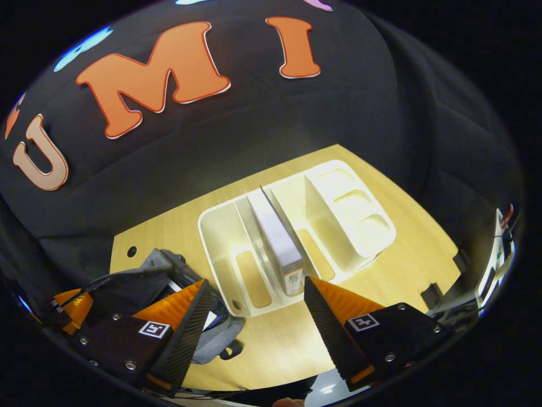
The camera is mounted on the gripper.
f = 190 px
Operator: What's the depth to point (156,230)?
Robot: The depth at point (156,230) is 22.1 inches.
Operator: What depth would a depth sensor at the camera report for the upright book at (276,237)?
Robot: Along the camera's viewing axis, the upright book at (276,237) is 8.6 inches out.
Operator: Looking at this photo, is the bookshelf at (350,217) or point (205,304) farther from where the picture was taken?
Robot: Seen from the camera, of the bookshelf at (350,217) and point (205,304) the further one is the bookshelf at (350,217).
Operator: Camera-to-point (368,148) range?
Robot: Relative to the camera, point (368,148) sits at a depth of 30.5 inches.
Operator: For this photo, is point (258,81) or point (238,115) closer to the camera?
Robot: Looking at point (258,81) and point (238,115), what sits nearer the lens is point (258,81).
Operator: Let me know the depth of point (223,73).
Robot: Looking through the camera, point (223,73) is about 12.7 inches away.
